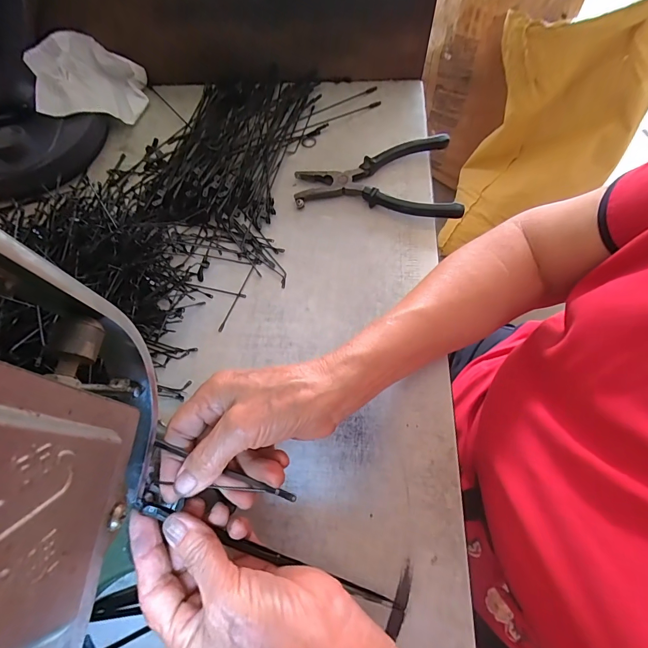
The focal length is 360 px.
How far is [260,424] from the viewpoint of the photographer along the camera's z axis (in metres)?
0.214

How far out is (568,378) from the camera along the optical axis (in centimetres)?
23.3

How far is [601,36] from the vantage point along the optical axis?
2.249ft

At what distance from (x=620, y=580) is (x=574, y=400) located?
9.1 cm

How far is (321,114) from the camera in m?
0.437

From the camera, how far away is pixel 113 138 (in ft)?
1.464

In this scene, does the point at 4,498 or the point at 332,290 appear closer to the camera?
the point at 4,498

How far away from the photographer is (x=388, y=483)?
28.6 centimetres

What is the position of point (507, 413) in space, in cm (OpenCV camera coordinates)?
(14.7, 7.2, 29.7)

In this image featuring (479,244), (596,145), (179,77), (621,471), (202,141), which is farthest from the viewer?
(596,145)

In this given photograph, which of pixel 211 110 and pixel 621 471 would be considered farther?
pixel 211 110

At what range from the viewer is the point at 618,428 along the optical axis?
0.662ft

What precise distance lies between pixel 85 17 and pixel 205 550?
582 millimetres

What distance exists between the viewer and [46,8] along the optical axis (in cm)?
41.3

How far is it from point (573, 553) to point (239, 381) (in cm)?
21.7

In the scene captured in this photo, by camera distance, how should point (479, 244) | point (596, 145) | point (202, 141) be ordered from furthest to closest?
1. point (596, 145)
2. point (202, 141)
3. point (479, 244)

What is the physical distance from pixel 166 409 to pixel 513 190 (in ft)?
3.434

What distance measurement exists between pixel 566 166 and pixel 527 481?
0.933 metres

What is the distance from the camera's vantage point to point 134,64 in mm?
434

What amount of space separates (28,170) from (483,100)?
1.095m

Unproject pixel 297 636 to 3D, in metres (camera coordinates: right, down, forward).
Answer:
(-0.013, 0.151, 0.178)

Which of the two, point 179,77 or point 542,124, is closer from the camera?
point 179,77

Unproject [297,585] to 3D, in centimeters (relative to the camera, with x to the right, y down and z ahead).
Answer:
(-1.5, 14.3, 20.1)
